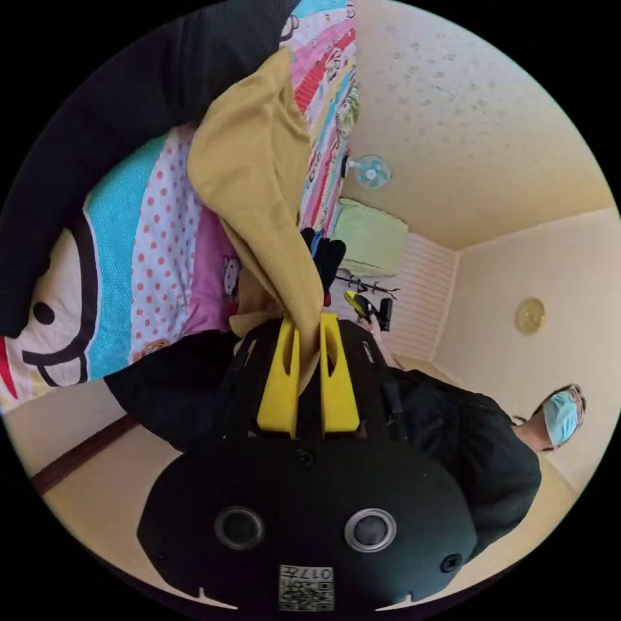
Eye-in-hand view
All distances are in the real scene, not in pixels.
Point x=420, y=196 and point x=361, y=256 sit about 1.22 m from each other.
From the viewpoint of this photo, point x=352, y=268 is 2.81 m away.
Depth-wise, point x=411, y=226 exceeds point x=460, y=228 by 0.60 m.
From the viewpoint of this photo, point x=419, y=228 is 2.56 m away.
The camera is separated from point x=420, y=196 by 1.81 m.
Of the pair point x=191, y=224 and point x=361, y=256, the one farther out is point x=361, y=256.
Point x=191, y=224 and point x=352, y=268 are 2.77 m apart.
